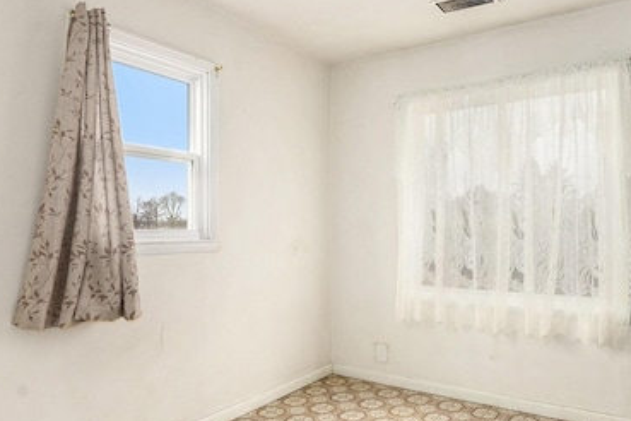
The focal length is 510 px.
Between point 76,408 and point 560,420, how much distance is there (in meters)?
2.56

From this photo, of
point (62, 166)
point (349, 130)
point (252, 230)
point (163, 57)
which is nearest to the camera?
point (62, 166)

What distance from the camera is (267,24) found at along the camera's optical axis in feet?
10.5

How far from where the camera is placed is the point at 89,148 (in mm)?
2205

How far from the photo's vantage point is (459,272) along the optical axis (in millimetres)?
3198

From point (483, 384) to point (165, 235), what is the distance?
2.14m

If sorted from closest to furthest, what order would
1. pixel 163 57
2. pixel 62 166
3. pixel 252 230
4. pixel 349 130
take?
pixel 62 166 → pixel 163 57 → pixel 252 230 → pixel 349 130

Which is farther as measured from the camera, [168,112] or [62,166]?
[168,112]

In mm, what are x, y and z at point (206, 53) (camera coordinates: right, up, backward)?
(-597, 867, -2935)

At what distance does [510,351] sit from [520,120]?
4.66 ft

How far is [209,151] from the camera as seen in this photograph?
2950 millimetres

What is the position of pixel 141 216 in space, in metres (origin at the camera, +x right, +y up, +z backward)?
(-0.88, -0.04, -2.68)

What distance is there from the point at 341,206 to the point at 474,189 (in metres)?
1.08

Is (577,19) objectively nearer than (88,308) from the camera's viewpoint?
No

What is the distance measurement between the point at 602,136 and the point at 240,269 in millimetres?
2220

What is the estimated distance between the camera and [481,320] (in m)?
3.08

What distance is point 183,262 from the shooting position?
2785 millimetres

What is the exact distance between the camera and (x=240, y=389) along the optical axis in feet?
10.1

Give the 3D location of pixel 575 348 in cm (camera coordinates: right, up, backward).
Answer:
(151, -80, -278)

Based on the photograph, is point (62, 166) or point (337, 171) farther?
point (337, 171)

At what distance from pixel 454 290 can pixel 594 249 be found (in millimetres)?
891

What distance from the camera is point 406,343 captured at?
3.47 m

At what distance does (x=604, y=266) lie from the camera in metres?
2.63
